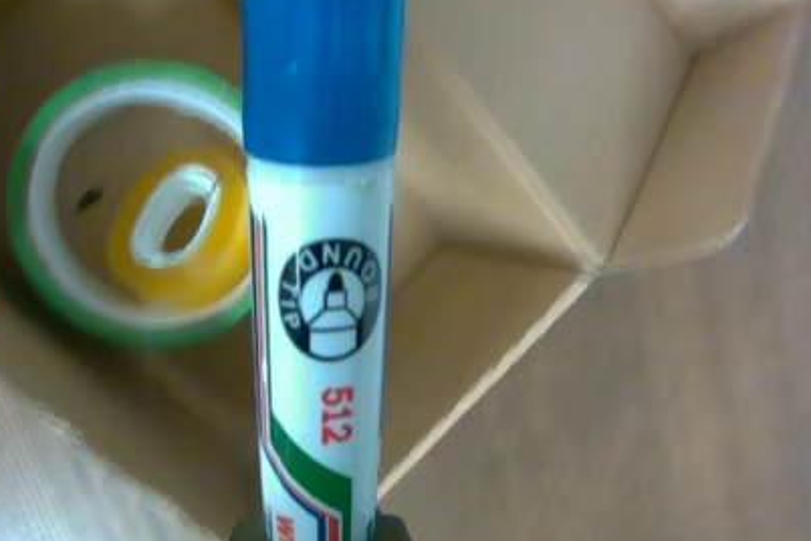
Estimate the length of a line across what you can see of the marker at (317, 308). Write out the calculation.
True size ~ 1.4 cm
Edges: (257, 308), (388, 308)
Apparent size = 388 - 257 = 131 px
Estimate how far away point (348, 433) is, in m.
0.07
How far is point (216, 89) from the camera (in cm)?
21.3
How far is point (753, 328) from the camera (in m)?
0.35
